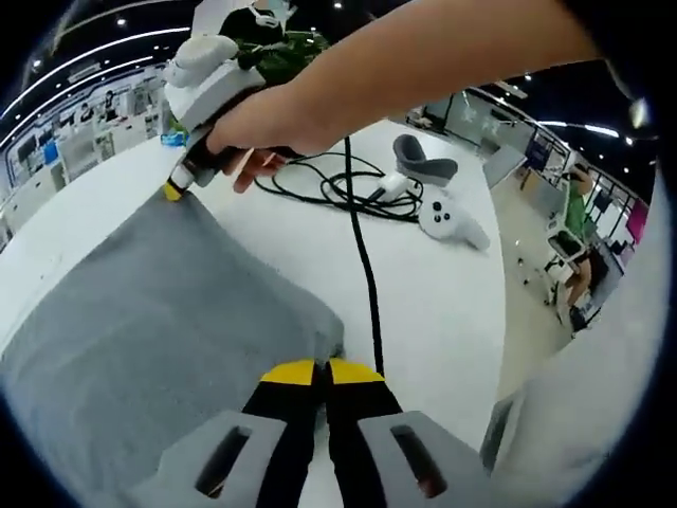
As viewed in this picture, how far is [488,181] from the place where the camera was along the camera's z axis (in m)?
0.762

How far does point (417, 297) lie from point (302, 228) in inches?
6.64

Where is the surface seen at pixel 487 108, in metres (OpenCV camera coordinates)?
(3.864, -3.718, 3.578)

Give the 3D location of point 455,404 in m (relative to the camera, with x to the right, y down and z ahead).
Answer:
(0.113, 0.133, 0.149)

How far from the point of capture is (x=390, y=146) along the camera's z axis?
2.268 ft

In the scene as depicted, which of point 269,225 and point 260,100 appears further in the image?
point 269,225

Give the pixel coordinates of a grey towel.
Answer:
[159, 318]

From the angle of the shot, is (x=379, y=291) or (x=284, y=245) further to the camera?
(x=284, y=245)

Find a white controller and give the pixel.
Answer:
(455, 219)

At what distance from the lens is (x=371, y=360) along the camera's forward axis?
0.178 m

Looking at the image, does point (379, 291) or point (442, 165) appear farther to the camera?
point (442, 165)

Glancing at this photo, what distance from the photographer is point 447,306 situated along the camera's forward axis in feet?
0.757

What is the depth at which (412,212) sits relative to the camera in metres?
0.351

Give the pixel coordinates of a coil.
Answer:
(317, 185)

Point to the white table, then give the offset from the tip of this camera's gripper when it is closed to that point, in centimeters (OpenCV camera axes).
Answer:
(434, 307), offset (11.8, 0.4, 10.4)

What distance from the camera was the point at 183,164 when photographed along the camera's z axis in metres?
0.158

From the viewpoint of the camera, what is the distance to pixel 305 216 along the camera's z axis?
0.312 m

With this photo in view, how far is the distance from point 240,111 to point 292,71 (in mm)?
293

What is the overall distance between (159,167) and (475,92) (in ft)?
21.173

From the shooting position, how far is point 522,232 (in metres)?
2.430

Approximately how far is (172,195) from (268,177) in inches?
8.27

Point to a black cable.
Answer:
(369, 276)
